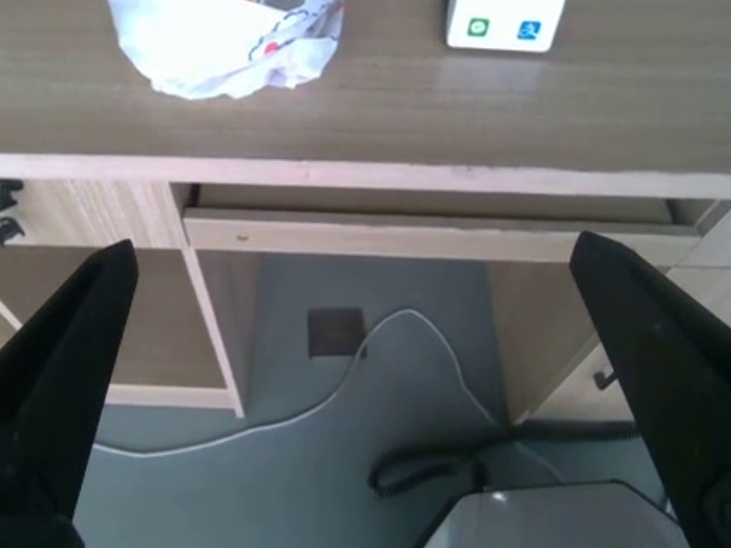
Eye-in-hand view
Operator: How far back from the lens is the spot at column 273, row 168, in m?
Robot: 0.470 m
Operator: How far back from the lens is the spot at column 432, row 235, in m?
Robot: 0.581 m
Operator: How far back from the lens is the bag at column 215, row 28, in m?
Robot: 0.453 m
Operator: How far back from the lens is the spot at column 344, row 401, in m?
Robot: 1.114 m
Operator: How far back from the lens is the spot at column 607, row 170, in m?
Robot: 0.484 m
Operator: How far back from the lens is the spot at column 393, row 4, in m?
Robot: 0.604 m
